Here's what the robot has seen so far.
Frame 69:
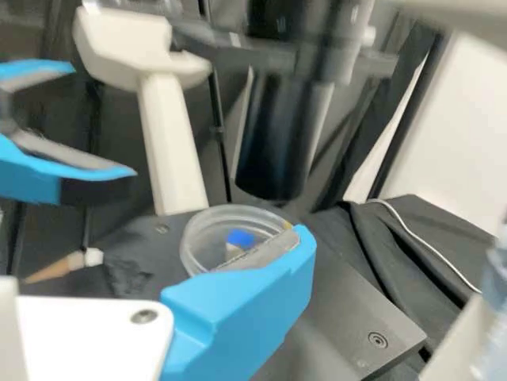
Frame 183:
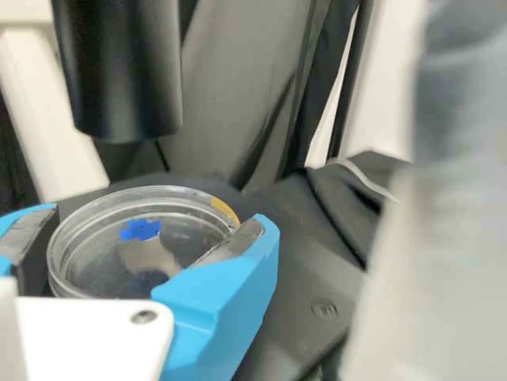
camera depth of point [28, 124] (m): 0.25
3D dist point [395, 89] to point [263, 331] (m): 0.80
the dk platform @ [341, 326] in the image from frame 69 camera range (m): 0.23
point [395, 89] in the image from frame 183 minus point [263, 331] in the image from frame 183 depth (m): 0.66
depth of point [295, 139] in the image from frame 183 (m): 1.03
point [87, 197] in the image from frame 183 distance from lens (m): 0.23
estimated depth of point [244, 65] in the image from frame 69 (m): 0.14
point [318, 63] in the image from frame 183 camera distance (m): 0.92
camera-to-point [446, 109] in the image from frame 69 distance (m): 0.85
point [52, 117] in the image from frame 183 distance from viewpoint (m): 0.26
